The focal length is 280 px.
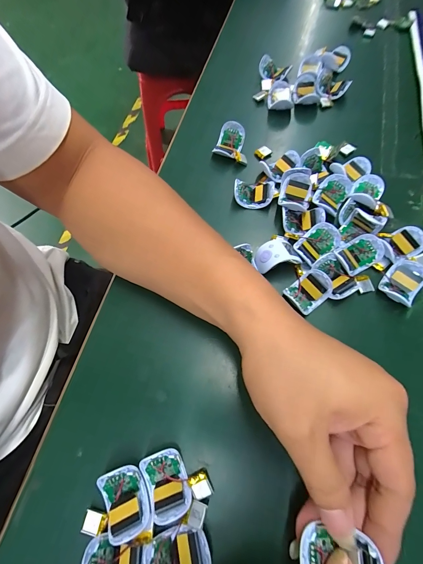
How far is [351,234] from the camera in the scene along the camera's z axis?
0.905 ft

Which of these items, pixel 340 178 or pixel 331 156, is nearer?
pixel 340 178

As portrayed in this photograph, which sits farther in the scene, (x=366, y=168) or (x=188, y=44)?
(x=188, y=44)

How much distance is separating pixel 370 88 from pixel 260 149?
16.9 cm

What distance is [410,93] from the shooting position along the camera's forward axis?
0.348 meters

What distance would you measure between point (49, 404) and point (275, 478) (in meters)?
0.294

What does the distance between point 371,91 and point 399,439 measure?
1.300ft

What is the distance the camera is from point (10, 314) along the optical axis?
0.278 meters

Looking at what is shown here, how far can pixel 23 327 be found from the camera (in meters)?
0.291

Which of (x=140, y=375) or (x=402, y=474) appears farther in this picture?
(x=140, y=375)

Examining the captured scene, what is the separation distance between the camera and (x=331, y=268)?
26.5cm

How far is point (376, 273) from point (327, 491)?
195 mm

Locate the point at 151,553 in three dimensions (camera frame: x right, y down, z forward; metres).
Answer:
(-0.039, 0.177, 0.183)

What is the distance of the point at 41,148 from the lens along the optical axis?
0.206 metres

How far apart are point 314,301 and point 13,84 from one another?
10.96 inches

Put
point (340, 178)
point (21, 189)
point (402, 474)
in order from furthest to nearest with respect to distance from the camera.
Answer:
point (340, 178) → point (21, 189) → point (402, 474)

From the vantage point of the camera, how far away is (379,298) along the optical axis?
0.259 metres

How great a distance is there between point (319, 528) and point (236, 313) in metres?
0.132

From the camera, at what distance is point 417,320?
24.9cm

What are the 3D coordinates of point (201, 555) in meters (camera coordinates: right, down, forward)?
(-0.006, 0.182, 0.187)

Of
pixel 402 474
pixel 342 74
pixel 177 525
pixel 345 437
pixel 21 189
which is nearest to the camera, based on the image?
pixel 402 474

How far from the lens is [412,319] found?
250mm

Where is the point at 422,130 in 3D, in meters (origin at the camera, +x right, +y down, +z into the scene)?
(0.242, -0.174, 0.323)
